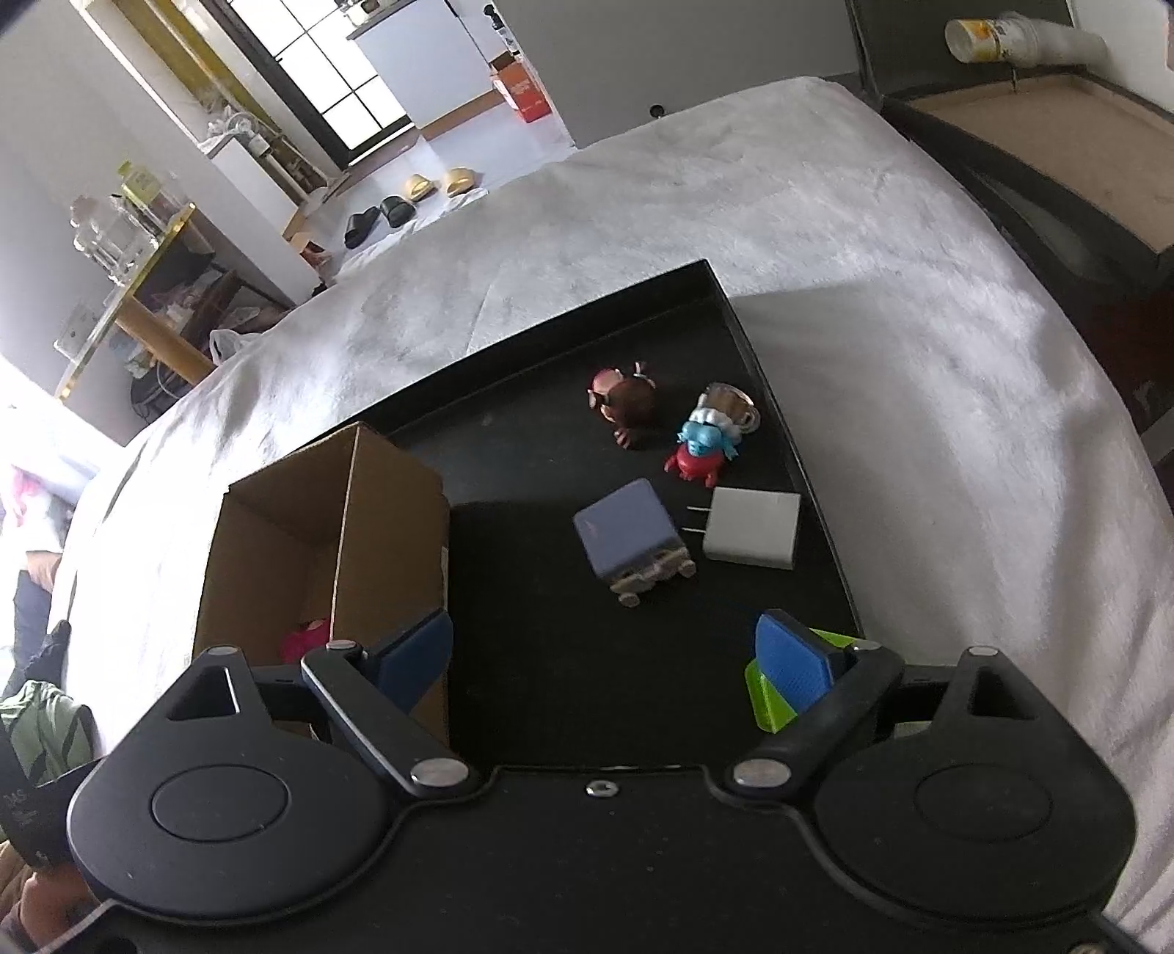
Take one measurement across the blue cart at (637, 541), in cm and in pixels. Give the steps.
Physical size ≈ 4.6 cm
Edge pixels: (591, 566), (673, 522)
Apparent size = √((673 - 591)² + (566 - 522)²) = 93 px
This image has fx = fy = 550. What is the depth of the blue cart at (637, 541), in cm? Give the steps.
Depth = focal length × physical size / apparent size = 550 × 4.6 / 93 = 27.2 cm
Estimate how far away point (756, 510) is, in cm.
27.8
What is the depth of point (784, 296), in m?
0.36
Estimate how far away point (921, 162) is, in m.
0.37
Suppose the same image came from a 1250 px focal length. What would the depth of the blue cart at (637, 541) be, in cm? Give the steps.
Depth = focal length × physical size / apparent size = 1250 × 4.6 / 93 = 61.8 cm
